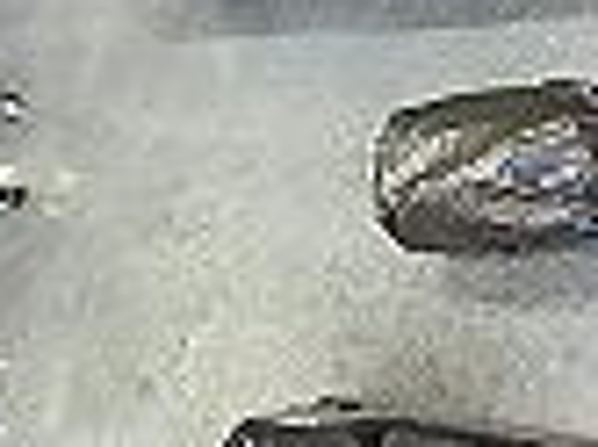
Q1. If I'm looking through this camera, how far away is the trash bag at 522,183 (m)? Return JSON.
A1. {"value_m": 0.75}

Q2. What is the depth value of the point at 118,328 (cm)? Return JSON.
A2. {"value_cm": 162}

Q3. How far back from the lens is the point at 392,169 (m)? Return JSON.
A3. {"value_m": 0.86}

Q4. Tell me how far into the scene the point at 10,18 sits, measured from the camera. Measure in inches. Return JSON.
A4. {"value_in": 102}

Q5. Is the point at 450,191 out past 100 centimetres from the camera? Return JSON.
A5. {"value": false}

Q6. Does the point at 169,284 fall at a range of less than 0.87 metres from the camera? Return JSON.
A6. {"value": false}

